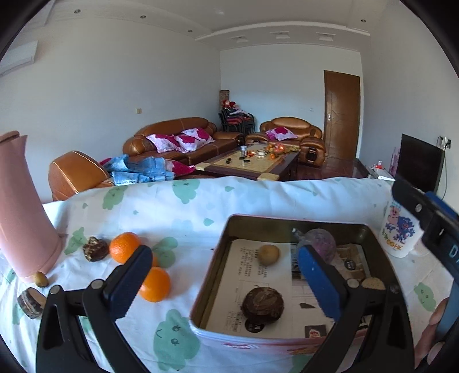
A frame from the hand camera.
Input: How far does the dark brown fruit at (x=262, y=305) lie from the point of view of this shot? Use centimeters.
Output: Around 13.1 centimeters.
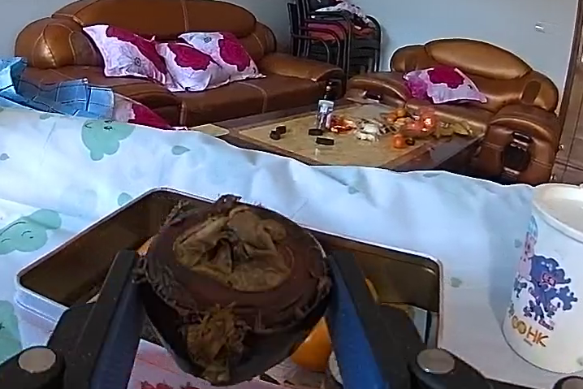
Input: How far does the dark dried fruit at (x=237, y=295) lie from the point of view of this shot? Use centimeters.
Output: Around 9.9 centimeters.
